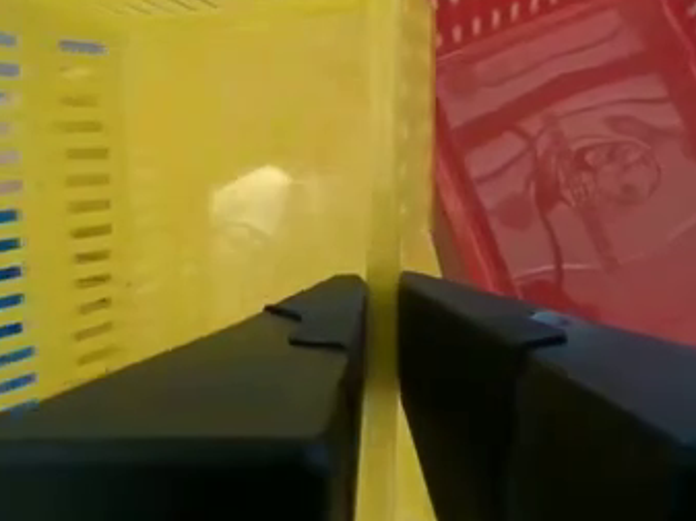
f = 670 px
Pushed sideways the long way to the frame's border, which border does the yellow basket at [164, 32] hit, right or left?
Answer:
right
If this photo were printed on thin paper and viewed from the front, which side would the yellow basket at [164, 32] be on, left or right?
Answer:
left
